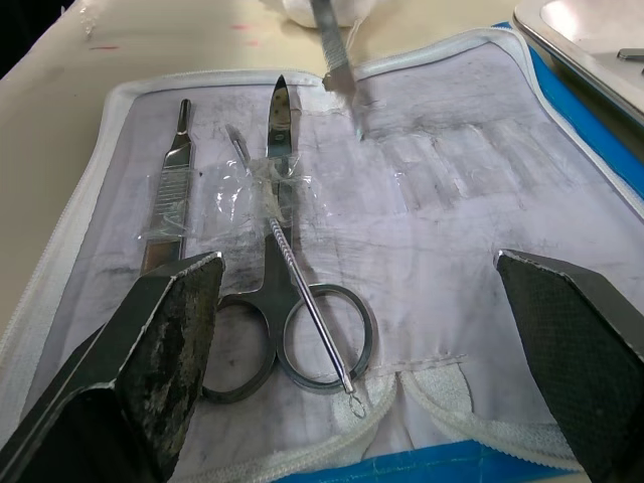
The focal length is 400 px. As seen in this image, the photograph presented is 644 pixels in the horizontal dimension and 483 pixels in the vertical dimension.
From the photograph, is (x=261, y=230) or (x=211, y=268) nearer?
(x=211, y=268)

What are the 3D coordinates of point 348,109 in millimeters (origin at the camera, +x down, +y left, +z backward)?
(-51, -10, -154)

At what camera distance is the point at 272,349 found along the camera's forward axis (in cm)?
9.1

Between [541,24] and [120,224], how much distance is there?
0.22 metres

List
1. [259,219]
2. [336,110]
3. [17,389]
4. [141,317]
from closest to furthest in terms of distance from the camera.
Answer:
1. [141,317]
2. [17,389]
3. [259,219]
4. [336,110]

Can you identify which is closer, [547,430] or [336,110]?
[547,430]

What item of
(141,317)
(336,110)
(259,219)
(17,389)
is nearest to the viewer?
(141,317)

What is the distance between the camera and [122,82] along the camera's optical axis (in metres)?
0.20

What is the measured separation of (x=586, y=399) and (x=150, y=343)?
73 millimetres

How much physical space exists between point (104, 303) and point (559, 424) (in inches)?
4.31

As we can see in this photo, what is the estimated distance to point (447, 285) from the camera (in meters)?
0.10

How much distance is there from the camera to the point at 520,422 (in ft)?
0.26

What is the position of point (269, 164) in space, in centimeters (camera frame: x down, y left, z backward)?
(-2.6, 1.8, -13.6)

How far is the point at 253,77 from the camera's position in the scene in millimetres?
179

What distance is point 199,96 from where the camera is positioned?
0.17 m

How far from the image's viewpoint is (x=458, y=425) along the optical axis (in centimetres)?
7.8

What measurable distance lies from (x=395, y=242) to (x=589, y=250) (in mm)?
48

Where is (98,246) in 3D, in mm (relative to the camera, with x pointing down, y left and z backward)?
(2, 68, -118)

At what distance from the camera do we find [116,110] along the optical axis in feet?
0.55

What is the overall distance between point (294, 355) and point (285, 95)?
112 millimetres

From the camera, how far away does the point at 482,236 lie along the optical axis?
103 mm

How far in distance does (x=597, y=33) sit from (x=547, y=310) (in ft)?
0.65

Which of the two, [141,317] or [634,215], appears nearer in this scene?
[141,317]
